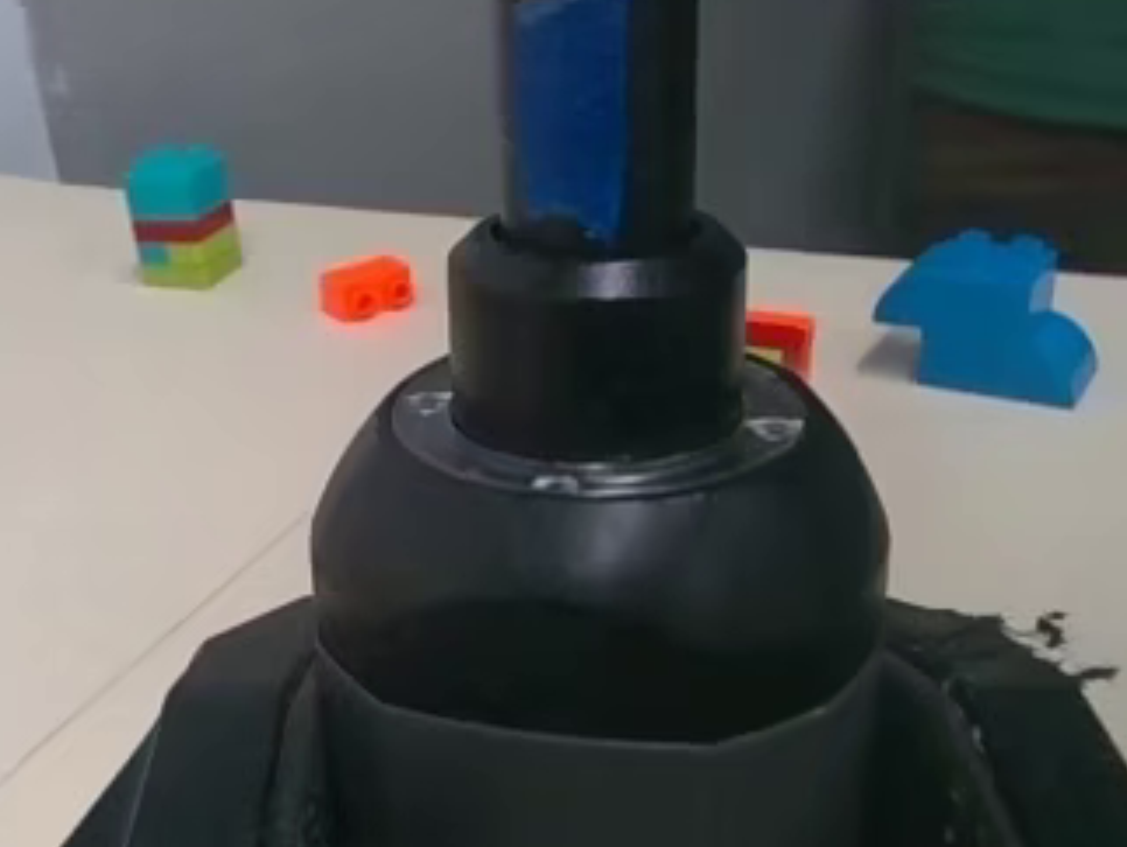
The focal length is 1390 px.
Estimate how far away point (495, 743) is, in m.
0.07
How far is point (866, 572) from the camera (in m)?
0.07
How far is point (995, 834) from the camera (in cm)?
6.8
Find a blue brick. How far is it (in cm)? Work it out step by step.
Pixel: (173, 183)
Edges: (127, 183), (225, 183)
Size in pixels = 225 − 127 = 98 px
Physical size ≈ 4.0 cm
Distance from the camera = focal length × physical size / size in pixels = 1390 × 4.0 / 98 = 56.7 cm
